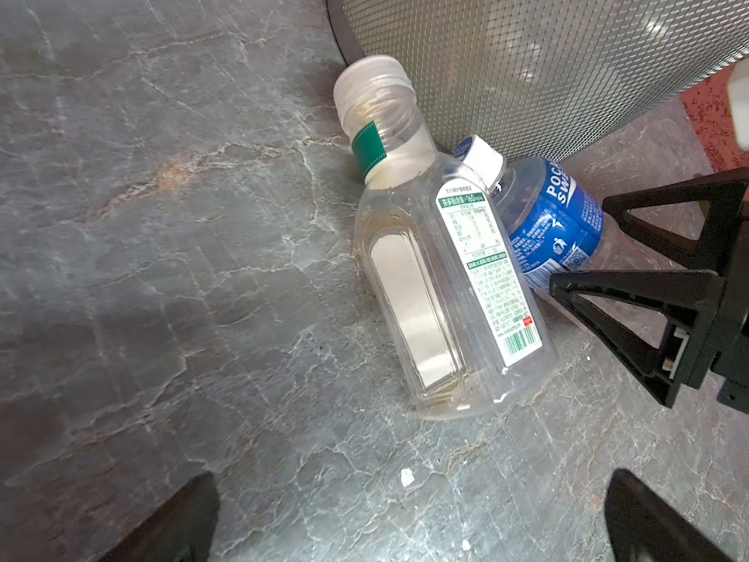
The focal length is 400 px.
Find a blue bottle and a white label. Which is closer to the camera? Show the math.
Blue bottle: pixel (550, 214), depth ~ 21.1 cm
White label: pixel (464, 206), depth ~ 17.4 cm
Comparison: 17.4 < 21.1
Closer: white label
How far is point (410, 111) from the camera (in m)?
0.196
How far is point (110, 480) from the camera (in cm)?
12.8
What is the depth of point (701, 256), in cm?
24.9
